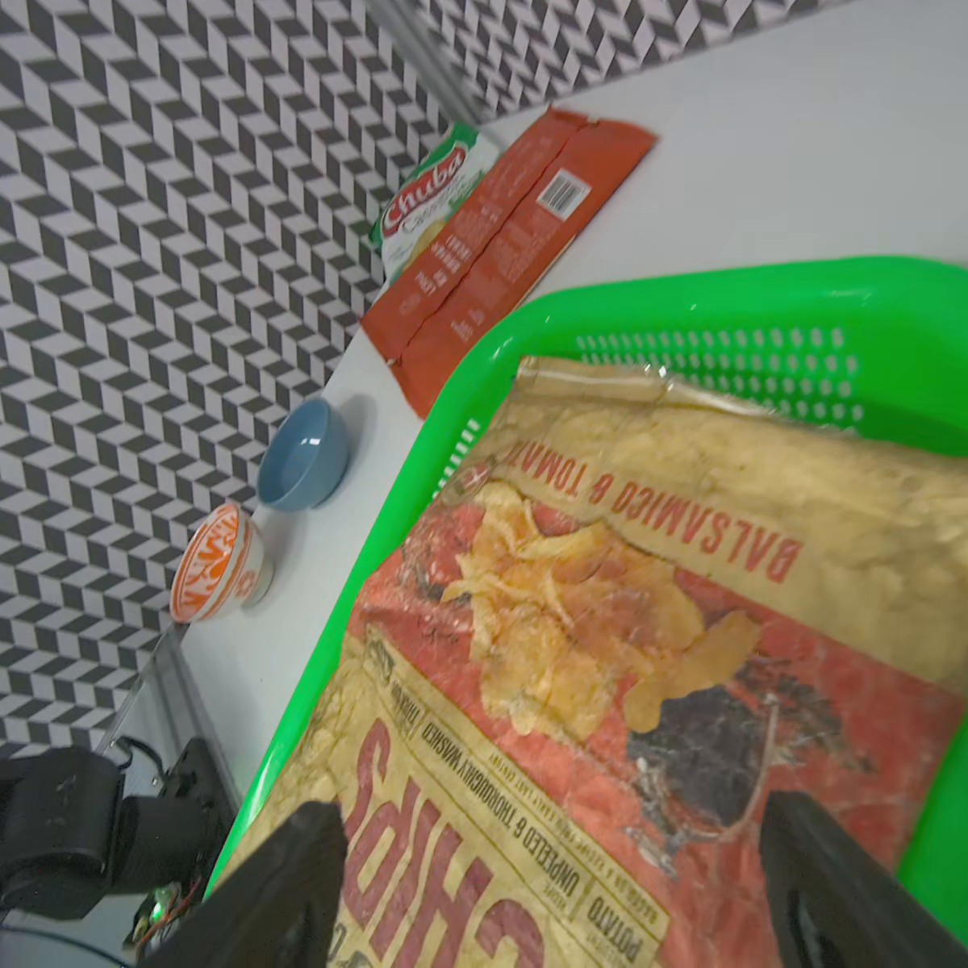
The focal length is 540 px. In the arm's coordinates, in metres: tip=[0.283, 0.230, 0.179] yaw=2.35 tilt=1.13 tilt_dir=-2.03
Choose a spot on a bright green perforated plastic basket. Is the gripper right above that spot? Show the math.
Bright green perforated plastic basket: pixel (905, 351)
Spot straight below the gripper: (679, 832)
Error right in the image ~ 0.093 m
Error up in the image ~ 0.133 m
Image right, in the arm's axes = (cos(yaw), sin(yaw)) = (cos(2.35), sin(2.35)) = (-0.703, 0.711)
Image up, in the arm's axes = (-sin(yaw), cos(yaw)) = (-0.711, -0.703)
Move = error right * image right + error up * image up = 0.093 * (-0.703, 0.711) + 0.133 * (-0.711, -0.703) = (-0.160, -0.027) m
Goal = tip + move = (0.283, 0.230) + (-0.160, -0.027) = (0.123, 0.203) m
Length of the move = sqrt((-0.160)**2 + (-0.027)**2) = 0.162 m
Lined up (within 0.02 m)? 0.162 >= 0.02, so no
